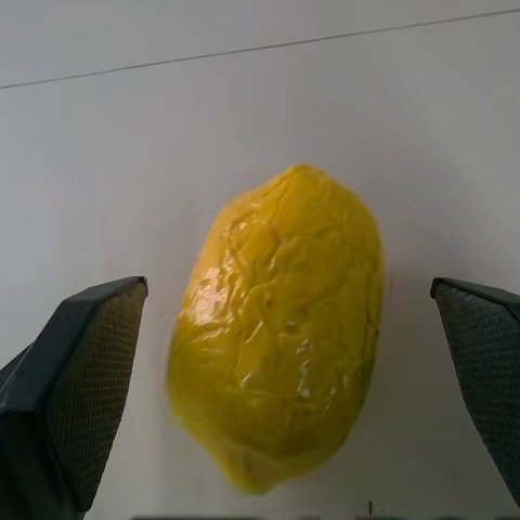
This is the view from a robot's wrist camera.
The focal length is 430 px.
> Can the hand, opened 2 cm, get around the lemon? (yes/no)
No.
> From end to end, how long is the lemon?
Approximately 7.3 cm.
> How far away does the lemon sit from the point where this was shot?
I'd estimate 8.3 cm.
